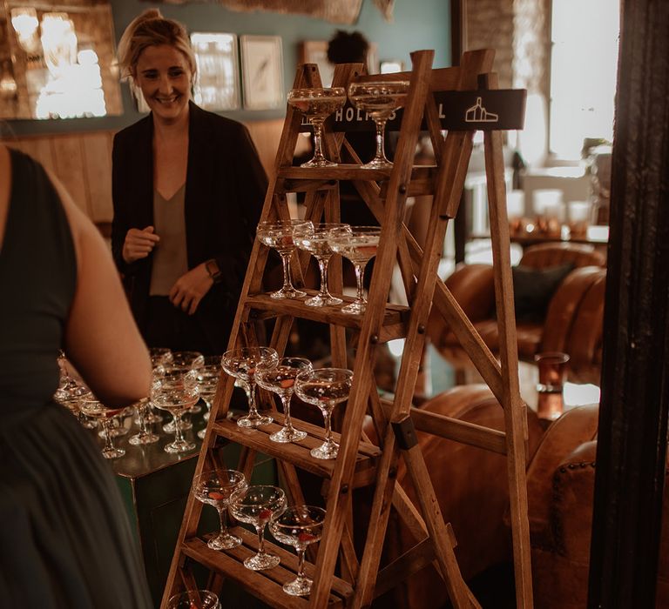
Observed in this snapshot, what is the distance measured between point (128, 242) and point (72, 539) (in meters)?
1.55

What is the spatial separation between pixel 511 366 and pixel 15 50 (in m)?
3.36

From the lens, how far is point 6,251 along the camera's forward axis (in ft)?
3.43

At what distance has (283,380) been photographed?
1746mm

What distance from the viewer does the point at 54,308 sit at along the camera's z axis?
109 centimetres

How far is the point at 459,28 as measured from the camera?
3.12 meters

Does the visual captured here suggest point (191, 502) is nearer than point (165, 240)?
Yes

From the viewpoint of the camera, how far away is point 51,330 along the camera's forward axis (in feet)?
3.59

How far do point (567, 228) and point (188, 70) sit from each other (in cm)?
334

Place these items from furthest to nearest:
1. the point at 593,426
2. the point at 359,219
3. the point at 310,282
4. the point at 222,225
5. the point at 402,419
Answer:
the point at 310,282 > the point at 359,219 > the point at 222,225 > the point at 593,426 > the point at 402,419

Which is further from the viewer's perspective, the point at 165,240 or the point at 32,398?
the point at 165,240

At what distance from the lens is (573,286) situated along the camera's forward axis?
3.71 metres

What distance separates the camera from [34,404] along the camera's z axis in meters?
1.12

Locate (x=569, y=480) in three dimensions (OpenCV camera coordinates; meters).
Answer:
(0.53, 0.40, 1.76)

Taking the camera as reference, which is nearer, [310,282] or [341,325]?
[341,325]

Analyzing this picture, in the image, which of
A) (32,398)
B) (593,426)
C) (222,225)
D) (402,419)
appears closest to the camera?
(32,398)

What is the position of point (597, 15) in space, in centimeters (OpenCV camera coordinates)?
(316, -348, 932)

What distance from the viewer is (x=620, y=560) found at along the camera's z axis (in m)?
1.45

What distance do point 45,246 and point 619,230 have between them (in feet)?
3.05

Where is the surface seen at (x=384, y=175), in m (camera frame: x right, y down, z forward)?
(0.10, -0.26, 1.57)

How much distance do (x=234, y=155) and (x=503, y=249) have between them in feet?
4.32

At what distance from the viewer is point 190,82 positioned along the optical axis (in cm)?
262

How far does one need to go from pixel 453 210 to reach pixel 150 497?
3.49 feet
